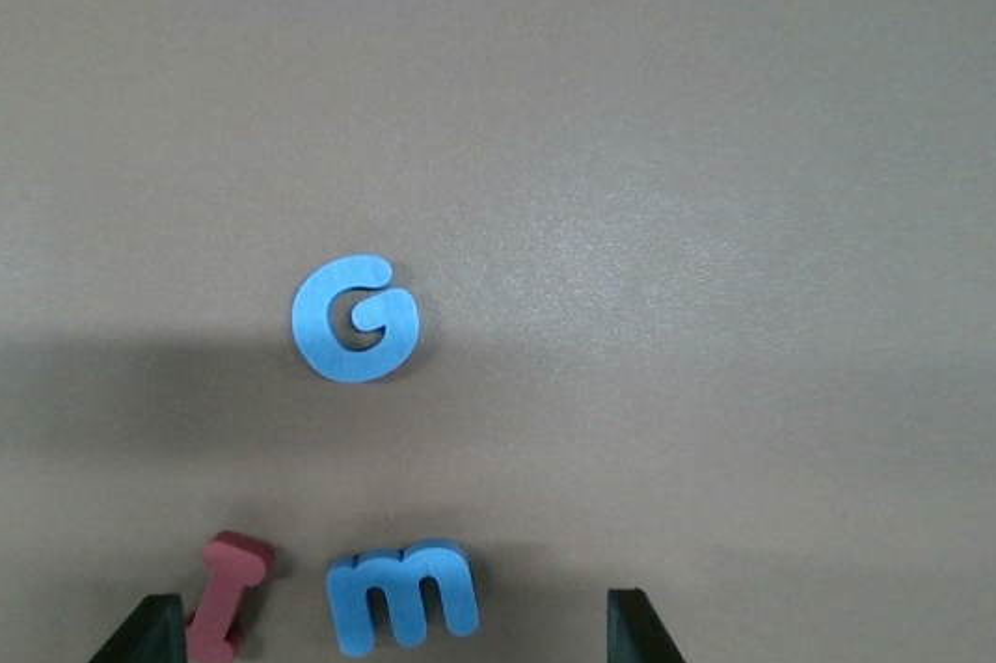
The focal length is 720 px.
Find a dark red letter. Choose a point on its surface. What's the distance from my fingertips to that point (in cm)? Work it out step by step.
Where the fingertips would meet: pixel (398, 604), depth: about 16.4 cm
Dark red letter: pixel (228, 596), depth: about 18.2 cm
Ahead = object depth - fingertip depth = 18.2 - 16.4 = 1.8 cm
Right of the fingertips: about -4.4 cm
Down from the fingertips: about 0.5 cm
Distance = sqrt(ahead^2 + right^2 + down^2) = sqrt(1.8^2 + (-4.4)^2 + 0.5^2) = 4.8 cm
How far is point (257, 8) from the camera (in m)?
0.187
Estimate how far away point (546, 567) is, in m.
0.190
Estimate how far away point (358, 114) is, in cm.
18.8
